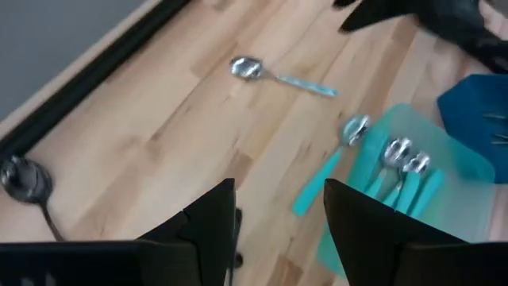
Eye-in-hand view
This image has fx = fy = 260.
1. A stop to keep the turquoise handle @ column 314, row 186 from being shoved away by the gripper should go on which side of the turquoise handle, left or right, in the camera's view?
1) left 2) right
2)
2. To place a caption next to the turquoise handle outside the gap between the turquoise handle and the gripper, should it sit to the left or right of the turquoise handle?
1) right 2) left
1)
